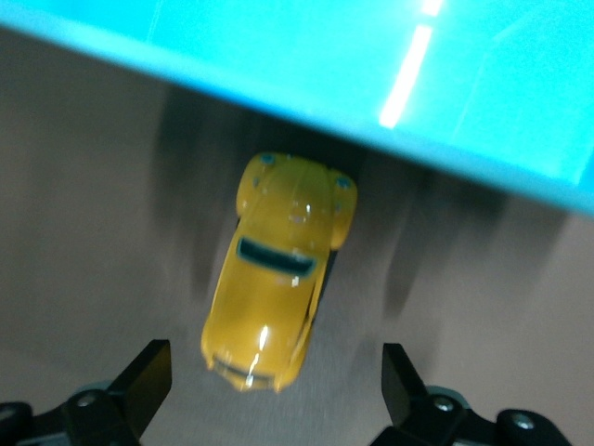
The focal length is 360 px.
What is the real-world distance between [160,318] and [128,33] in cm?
13.7

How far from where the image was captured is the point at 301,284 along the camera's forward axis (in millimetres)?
141

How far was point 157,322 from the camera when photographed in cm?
18.2

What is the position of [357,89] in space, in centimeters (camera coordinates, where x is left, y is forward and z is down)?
(-2.6, 16.0, -6.1)

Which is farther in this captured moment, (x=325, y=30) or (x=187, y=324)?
(x=187, y=324)

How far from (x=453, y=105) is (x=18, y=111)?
0.203m

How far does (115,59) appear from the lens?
0.148 metres

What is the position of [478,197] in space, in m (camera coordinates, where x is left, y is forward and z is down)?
(-0.079, 0.159, -0.013)

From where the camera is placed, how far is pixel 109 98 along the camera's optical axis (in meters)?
0.166

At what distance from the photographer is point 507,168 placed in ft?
0.456

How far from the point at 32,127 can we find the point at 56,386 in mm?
137

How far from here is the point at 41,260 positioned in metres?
0.183

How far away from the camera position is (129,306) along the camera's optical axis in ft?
0.598

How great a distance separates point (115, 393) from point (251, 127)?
11.6 cm

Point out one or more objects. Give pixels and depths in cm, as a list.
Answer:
- car (283, 297): 13.9 cm
- bin wall (371, 56): 15.7 cm

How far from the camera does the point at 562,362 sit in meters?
0.167

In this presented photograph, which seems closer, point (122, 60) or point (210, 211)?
point (122, 60)
